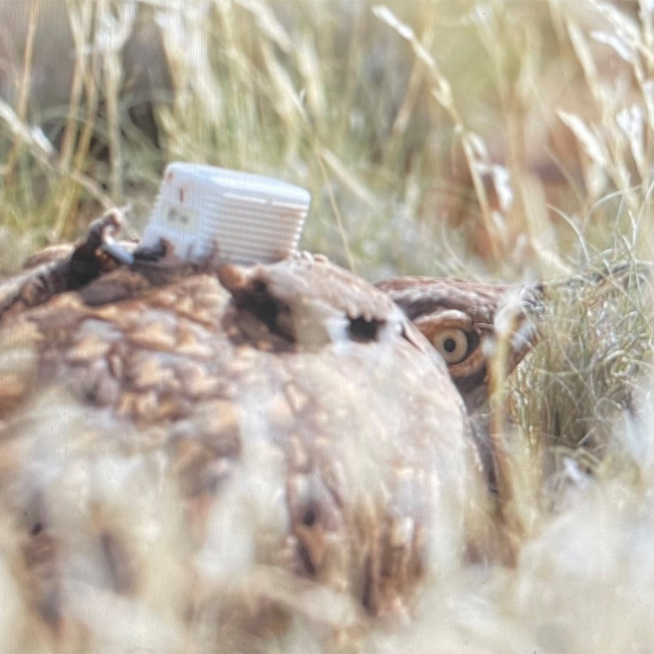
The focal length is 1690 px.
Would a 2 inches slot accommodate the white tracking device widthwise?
Yes.

